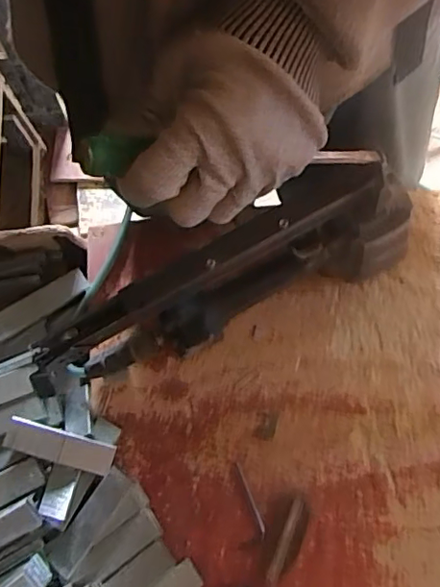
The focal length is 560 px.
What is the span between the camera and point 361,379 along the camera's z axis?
570 millimetres

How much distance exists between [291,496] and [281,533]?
0.111 ft

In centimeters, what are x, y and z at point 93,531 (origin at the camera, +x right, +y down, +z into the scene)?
(-11.5, 21.6, 52.5)

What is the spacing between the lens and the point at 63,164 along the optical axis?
1.277 m

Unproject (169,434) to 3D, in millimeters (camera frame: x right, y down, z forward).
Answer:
(-50, 138, 562)

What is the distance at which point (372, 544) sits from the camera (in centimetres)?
53.5

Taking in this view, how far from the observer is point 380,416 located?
1.845 feet

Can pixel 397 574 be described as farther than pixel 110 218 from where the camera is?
No

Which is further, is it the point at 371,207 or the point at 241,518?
the point at 241,518

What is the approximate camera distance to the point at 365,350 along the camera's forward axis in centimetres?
57.8

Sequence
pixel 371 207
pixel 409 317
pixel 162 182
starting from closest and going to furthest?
pixel 162 182 < pixel 371 207 < pixel 409 317

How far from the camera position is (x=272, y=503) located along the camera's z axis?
0.543 meters

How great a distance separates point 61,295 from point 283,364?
0.243 m

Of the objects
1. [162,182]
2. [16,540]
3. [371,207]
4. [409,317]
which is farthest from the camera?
[409,317]

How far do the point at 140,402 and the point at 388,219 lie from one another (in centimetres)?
30.0

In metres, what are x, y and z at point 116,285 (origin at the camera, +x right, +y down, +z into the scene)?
(-0.112, -0.009, 0.603)

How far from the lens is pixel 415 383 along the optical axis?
569mm

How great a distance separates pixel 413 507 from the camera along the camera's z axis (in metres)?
0.542

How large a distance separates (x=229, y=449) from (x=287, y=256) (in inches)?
7.86

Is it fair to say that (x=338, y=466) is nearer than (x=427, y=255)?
Yes

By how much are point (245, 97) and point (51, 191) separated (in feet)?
3.593

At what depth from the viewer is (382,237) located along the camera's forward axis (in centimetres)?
46.1

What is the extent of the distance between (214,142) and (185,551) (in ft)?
1.360
